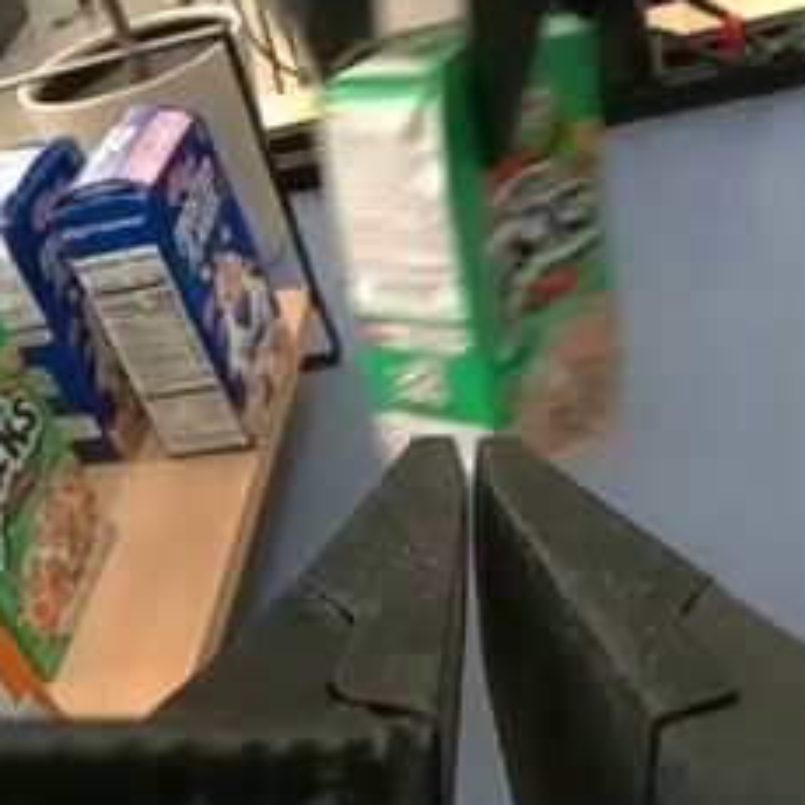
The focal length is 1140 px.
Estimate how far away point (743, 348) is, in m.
0.49
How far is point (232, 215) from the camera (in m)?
0.47
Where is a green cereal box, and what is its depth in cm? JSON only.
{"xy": [481, 295], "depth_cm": 28.1}
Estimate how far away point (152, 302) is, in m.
0.42
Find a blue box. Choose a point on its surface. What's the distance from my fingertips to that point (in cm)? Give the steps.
Where the fingertips would meet: at (468, 485), depth ≈ 11.0 cm
Blue box: at (155, 229), depth ≈ 40.5 cm
Forward = object depth - fingertip depth = 40.5 - 11.0 = 29.5 cm
Right of the fingertips ≈ -8.4 cm
Down from the fingertips ≈ -4.0 cm
Distance = √(forward² + right² + down²) = √(29.5² + (-8.4)² + (-4.0)²) = 30.9 cm
